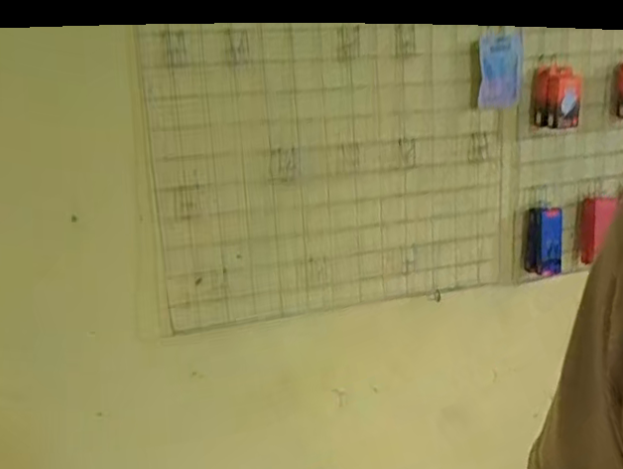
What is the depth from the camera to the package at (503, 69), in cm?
143.1
